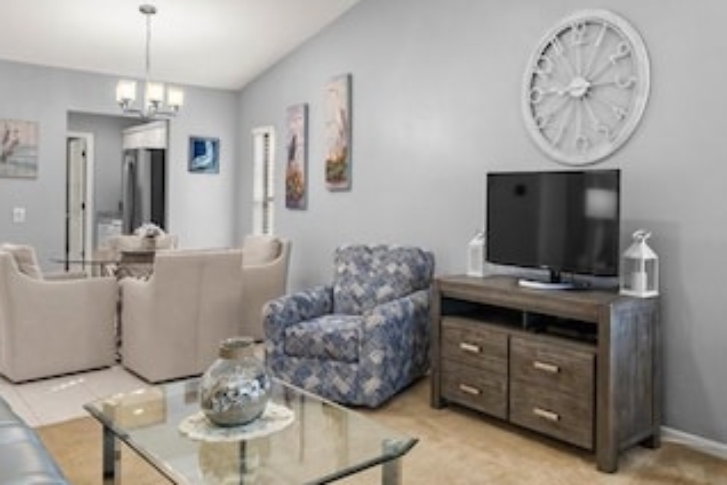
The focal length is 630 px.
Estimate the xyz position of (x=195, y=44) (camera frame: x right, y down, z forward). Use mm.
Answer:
(-1428, -1783, 5927)

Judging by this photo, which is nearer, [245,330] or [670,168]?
[670,168]

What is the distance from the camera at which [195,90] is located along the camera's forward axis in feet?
23.1

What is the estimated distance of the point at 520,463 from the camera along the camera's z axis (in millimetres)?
2920

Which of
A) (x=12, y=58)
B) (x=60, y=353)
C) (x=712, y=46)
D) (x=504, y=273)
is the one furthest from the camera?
(x=12, y=58)

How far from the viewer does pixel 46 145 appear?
21.0 ft

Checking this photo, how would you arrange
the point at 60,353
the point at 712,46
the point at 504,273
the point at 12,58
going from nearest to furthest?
the point at 712,46
the point at 504,273
the point at 60,353
the point at 12,58

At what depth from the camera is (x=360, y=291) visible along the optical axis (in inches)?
175

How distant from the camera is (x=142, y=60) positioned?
6325mm

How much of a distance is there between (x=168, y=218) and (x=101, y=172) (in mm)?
2163

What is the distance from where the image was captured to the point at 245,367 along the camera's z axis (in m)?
2.30

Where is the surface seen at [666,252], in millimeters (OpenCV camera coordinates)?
(1558, 53, 3016)

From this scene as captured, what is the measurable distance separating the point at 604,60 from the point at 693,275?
49.7 inches

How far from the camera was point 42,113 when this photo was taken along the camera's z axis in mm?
6379

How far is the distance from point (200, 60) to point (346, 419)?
4.76 metres

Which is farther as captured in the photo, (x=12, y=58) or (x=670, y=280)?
(x=12, y=58)

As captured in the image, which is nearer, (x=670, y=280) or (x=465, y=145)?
(x=670, y=280)

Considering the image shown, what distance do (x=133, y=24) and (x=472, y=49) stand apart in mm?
2930

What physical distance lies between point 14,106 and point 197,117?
1.56 meters

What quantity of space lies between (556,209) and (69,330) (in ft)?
11.1

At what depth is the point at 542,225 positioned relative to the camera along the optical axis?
332cm

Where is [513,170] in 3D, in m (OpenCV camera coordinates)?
(0.95, -0.46, 3.83)

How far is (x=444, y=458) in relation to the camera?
3033mm
